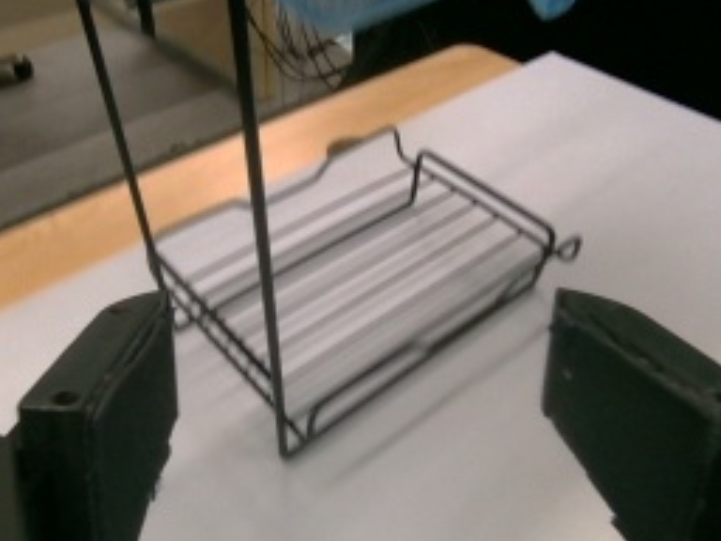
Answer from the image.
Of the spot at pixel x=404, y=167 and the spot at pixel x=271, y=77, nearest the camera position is the spot at pixel x=404, y=167.
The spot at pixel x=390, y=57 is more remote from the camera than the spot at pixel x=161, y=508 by 133 cm.
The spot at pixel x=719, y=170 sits 50 cm from the camera.
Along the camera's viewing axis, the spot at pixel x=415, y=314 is 37 cm out.
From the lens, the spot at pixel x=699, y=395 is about 7 cm away.
